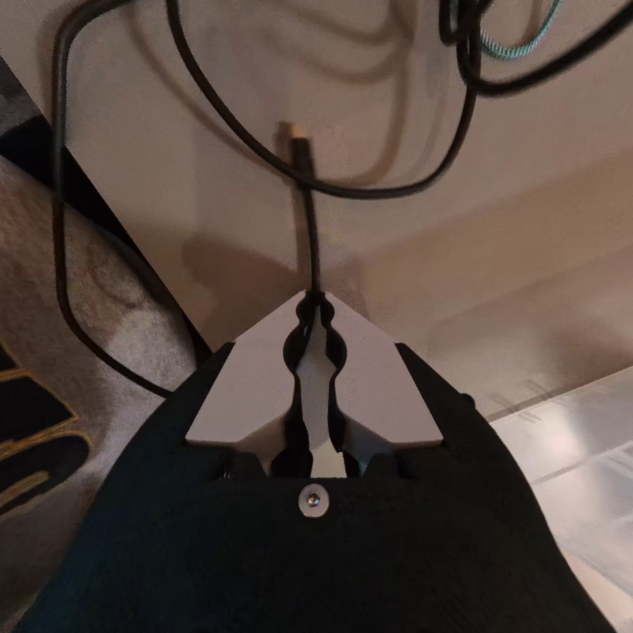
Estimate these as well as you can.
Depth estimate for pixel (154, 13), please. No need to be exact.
13 centimetres

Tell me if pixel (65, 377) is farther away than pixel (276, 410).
yes

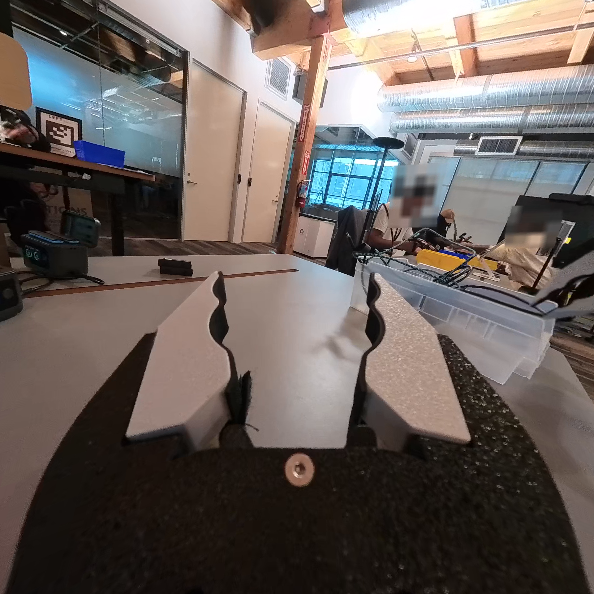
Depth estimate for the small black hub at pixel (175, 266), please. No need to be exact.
47 centimetres

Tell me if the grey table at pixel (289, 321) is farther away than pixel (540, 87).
no

